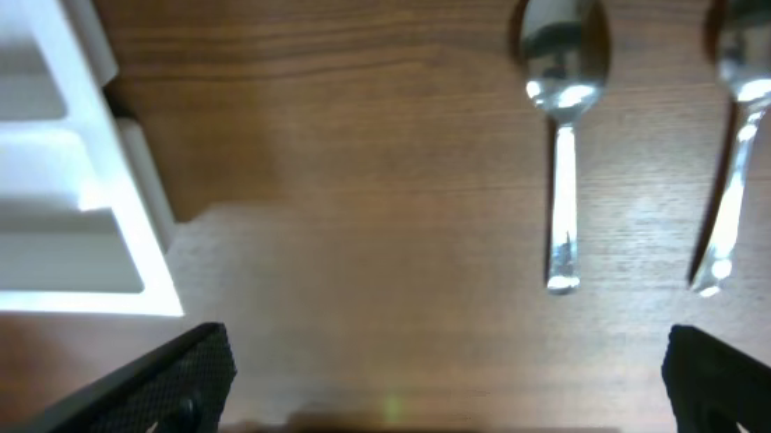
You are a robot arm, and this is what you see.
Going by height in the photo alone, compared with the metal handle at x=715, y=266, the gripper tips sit lower.
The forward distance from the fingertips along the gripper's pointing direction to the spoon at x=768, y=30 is 14.2 centimetres.
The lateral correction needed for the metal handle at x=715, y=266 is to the right.
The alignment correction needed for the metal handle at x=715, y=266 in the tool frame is 16.3 centimetres to the right and 8.8 centimetres down.
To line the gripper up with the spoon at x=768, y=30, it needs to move 14.7 centimetres to the right.
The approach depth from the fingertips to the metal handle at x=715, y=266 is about 15.4 centimetres.
